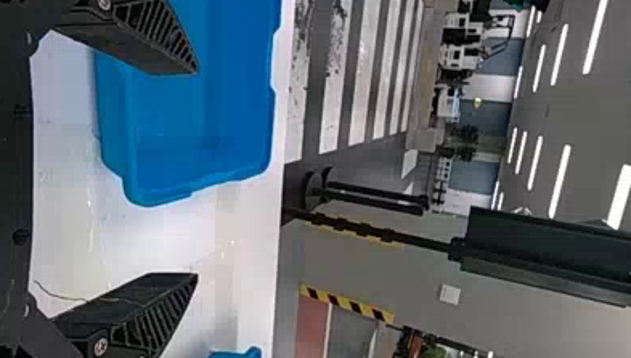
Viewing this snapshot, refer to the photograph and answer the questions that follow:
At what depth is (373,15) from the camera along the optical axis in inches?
136.78

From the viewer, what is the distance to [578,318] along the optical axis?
2.129 m

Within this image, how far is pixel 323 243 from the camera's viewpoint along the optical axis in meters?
2.797

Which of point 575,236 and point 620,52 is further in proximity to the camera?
point 620,52

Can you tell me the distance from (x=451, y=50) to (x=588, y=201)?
5545mm

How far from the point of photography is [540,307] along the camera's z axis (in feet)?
7.258

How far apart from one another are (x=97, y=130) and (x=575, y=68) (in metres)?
7.440

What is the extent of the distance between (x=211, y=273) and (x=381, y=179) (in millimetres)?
4816

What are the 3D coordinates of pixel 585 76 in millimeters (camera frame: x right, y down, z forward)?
(4220, -1611, 5248)

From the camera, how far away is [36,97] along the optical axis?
0.297 metres

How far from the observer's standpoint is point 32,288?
1.054 ft

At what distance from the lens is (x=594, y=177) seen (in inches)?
167.23

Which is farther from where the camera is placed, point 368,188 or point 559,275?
point 368,188

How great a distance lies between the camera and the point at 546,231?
1555 millimetres

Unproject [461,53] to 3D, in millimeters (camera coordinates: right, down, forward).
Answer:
(3717, -3193, 8655)

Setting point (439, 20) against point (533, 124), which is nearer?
point (439, 20)

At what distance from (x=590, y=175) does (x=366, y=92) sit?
3.231 metres

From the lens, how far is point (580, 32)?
19.317 feet

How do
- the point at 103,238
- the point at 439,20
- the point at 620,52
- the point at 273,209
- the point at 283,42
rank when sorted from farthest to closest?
the point at 439,20 > the point at 620,52 > the point at 273,209 > the point at 283,42 > the point at 103,238

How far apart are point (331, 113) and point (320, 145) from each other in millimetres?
313

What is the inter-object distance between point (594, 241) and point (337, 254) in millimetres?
1683

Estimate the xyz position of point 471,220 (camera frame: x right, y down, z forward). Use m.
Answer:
(0.763, 0.205, 1.680)

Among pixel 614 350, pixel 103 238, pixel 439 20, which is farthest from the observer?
pixel 439 20
